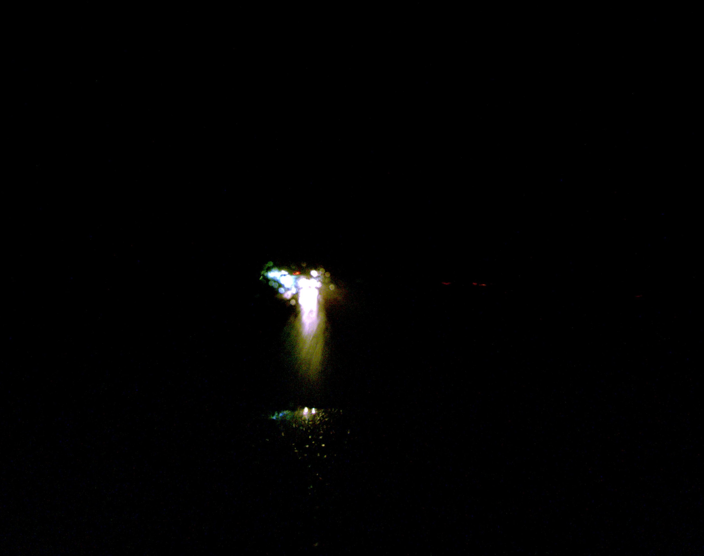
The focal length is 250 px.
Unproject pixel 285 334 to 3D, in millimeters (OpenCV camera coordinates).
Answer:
(-2121, 1678, 7776)

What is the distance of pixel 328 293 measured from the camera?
76.7 ft

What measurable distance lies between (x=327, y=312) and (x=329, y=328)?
4.05 m

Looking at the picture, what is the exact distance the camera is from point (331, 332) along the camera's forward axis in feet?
24.9

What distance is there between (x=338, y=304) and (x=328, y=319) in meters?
5.11

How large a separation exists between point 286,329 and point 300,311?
4.39 metres

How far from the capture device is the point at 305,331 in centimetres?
802

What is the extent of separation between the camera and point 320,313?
474 inches

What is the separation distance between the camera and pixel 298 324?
920 cm

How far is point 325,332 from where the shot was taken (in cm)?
776

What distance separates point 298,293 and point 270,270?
8784 millimetres

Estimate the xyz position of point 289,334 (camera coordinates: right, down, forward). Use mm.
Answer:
(-1984, 1672, 7642)

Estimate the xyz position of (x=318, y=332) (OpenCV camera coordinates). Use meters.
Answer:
(-1.09, 1.61, 7.67)

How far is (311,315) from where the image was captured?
11344mm

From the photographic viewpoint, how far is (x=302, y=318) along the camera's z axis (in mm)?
10611

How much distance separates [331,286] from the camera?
35.1m
